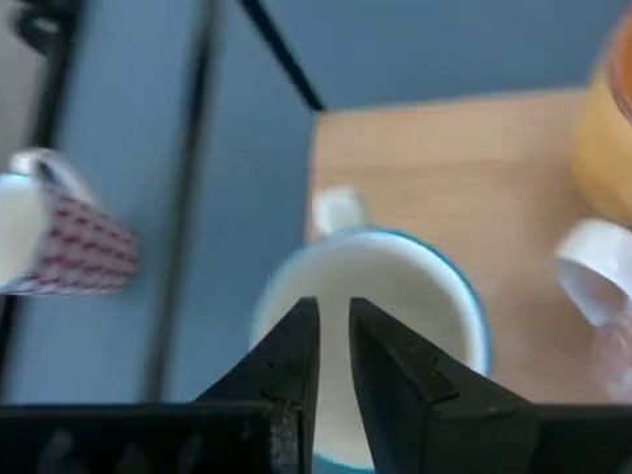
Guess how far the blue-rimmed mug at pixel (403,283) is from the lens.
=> 14.5cm
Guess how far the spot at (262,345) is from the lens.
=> 7.6cm
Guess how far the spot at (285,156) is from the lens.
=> 34.7cm
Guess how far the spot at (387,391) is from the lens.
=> 7.6cm
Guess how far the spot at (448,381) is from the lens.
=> 6.5cm
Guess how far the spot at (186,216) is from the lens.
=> 36.2cm
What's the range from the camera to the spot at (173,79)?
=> 40.5cm
